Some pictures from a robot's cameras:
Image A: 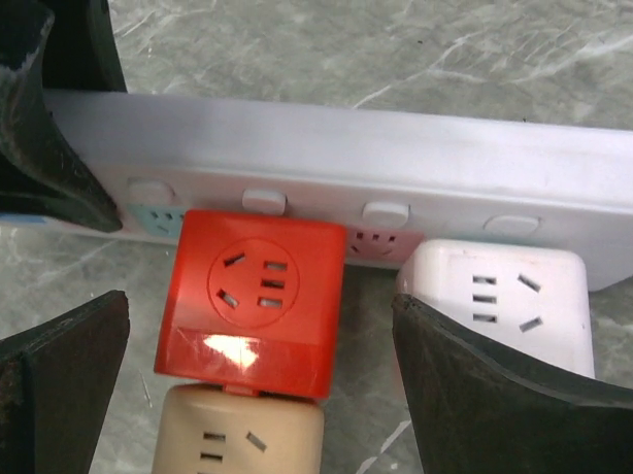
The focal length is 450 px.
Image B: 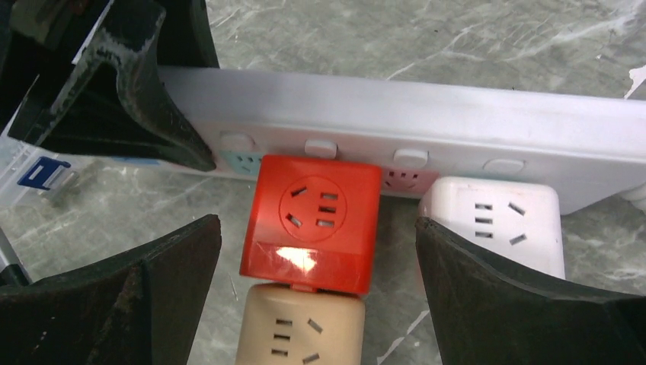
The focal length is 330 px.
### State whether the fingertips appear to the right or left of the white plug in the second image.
Left

